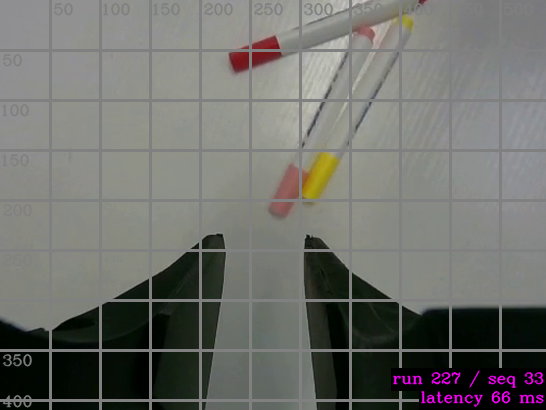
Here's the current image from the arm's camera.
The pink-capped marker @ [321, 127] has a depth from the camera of 25.1 centimetres.
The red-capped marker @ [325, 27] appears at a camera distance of 24.7 centimetres.
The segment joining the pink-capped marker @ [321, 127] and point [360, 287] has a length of 16.7 centimetres.
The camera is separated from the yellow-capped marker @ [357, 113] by 24.9 centimetres.
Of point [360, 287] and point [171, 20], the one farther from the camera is point [171, 20].
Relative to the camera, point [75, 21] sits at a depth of 25.6 centimetres.
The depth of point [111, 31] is 25.6 centimetres.
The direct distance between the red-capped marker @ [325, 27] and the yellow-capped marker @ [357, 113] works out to 5.4 centimetres.
